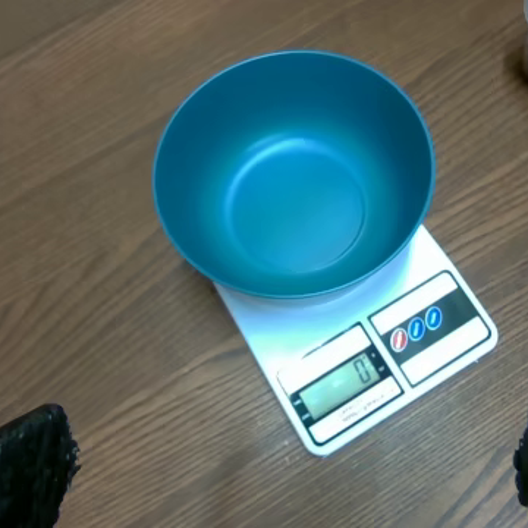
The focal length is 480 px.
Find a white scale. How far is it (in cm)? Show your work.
Position in the image: (357, 346)
Opposite edges: (265, 374), (454, 267)
Span in pixels = √((454 - 265)² + (374 - 267)²) = 217 px
Real span ≈ 15.1 cm
Depth = focal length × real span / span in pixels = 480 × 15.1 / 217 = 33.4 cm
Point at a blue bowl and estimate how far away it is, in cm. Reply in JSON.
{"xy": [295, 159], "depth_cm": 35.3}
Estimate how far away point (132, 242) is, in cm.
38.3
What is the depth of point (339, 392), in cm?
31.5
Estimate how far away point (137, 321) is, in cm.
35.9
